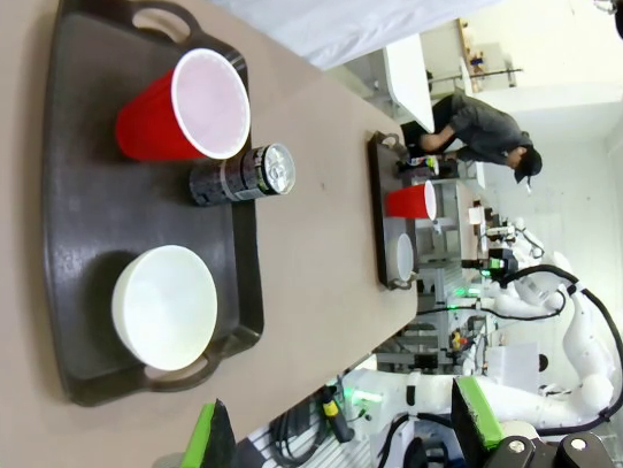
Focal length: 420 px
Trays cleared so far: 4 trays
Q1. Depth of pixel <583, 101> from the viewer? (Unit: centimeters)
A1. roughly 341.3 centimetres

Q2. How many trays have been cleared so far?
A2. So far, 4 trays have been cleared.

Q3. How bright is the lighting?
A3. Bright, with a washed-out background.

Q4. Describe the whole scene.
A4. The view is turned sideways and shows a table with two dark trays, each holding a red cup, a white bowl and a can. A person in a dark cap and dark clothing is in the background, along with white robot arms and lab equipment. Parts of a gripper with green and black fingers show at the edge of the image.

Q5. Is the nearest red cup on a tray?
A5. Yes, it is.

